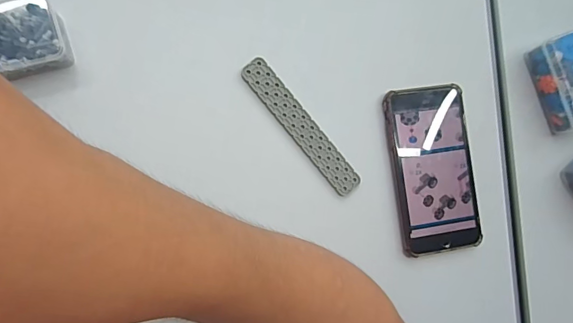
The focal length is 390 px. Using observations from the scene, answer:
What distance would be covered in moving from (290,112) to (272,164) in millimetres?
51

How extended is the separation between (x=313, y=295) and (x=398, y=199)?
217 mm

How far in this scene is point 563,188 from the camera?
16.46 inches

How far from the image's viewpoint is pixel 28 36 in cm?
31.1

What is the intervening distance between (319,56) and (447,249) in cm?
22.0

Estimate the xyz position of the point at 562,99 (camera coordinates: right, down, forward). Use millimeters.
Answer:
(267, -59, 393)

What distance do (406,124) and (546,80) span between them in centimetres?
15.0

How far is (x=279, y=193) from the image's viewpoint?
0.370 m

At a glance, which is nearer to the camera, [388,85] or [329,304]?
[329,304]

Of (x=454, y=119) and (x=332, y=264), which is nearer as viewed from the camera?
(x=332, y=264)

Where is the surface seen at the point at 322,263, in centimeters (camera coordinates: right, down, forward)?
(1.9, 5.3, 20.5)

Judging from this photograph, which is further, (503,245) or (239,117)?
(503,245)

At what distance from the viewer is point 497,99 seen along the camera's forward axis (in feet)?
1.336

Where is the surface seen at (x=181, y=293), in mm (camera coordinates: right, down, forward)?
(-30, 38, 112)

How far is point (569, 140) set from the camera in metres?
0.419

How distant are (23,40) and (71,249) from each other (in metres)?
0.300

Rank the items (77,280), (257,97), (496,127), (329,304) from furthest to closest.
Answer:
(496,127) > (257,97) > (329,304) > (77,280)

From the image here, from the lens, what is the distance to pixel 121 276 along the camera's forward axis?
0.312ft

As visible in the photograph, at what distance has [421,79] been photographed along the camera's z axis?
1.262 ft

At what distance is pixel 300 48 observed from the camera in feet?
1.227

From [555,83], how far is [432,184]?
15.5cm

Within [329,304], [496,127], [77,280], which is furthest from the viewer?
[496,127]

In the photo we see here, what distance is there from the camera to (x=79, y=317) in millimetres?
88
